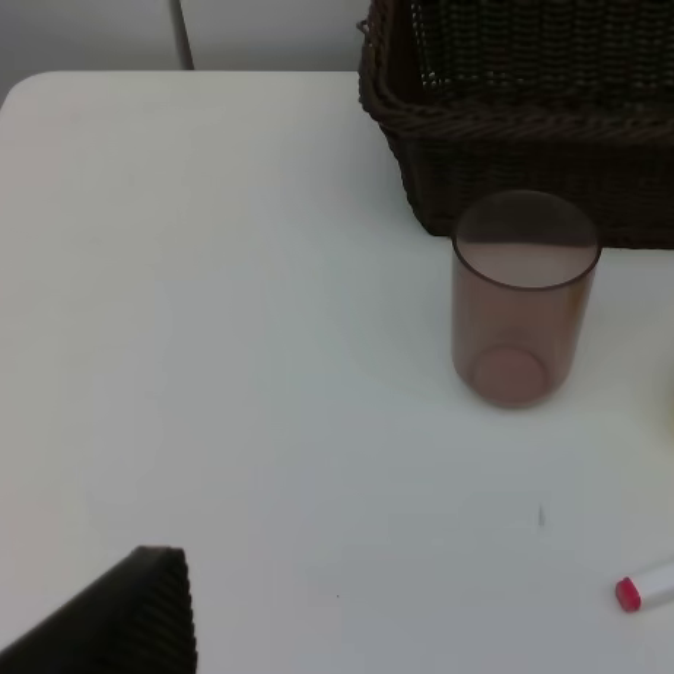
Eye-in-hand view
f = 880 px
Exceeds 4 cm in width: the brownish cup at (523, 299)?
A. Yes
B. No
A. Yes
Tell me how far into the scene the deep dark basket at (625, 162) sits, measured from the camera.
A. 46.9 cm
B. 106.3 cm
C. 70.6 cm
A. 46.9 cm
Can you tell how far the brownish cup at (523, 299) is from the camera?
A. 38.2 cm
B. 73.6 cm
A. 38.2 cm
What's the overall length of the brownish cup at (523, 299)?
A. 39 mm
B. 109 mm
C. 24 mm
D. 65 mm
B. 109 mm
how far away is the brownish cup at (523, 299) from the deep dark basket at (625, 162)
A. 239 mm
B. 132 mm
B. 132 mm
